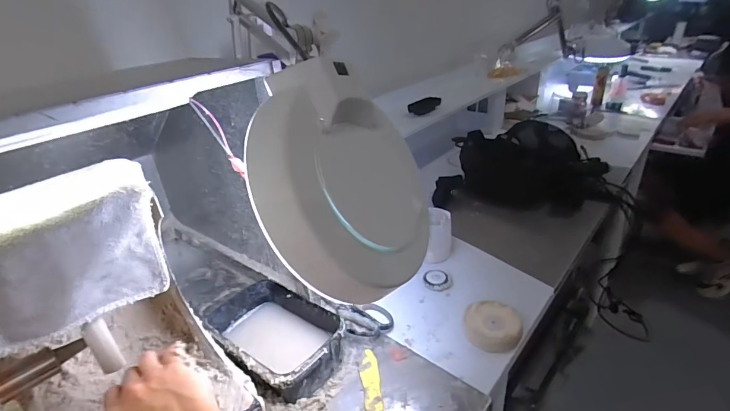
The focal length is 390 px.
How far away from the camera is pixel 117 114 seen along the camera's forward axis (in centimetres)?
36.2

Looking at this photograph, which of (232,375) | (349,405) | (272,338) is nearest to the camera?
(232,375)

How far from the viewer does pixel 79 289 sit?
32.6cm

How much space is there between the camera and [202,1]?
779mm

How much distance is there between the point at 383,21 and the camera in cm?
208.0

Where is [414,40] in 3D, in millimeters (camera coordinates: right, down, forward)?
(257, -855, 2024)

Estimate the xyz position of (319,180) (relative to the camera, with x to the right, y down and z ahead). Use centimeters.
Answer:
(-3.9, -2.1, 33.9)

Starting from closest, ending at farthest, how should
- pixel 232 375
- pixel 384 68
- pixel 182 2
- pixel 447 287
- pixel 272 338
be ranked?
pixel 232 375 < pixel 272 338 < pixel 447 287 < pixel 182 2 < pixel 384 68

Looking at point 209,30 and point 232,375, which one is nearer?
point 232,375

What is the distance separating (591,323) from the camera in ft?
4.92

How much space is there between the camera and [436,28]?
6.396ft

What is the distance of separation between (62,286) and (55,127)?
0.13 meters

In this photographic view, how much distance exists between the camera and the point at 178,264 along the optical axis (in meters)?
0.99

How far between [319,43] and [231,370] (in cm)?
37.5

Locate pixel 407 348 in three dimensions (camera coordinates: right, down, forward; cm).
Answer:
(6.3, 21.2, 57.6)

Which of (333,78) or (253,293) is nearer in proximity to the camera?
(333,78)

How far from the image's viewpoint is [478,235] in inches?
37.42

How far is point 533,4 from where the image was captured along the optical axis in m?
1.61

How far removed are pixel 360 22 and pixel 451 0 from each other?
50.9 centimetres

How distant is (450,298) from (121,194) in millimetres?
525

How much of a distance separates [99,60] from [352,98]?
535 millimetres

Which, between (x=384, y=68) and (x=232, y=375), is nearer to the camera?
(x=232, y=375)

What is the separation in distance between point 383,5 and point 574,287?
1.63 meters
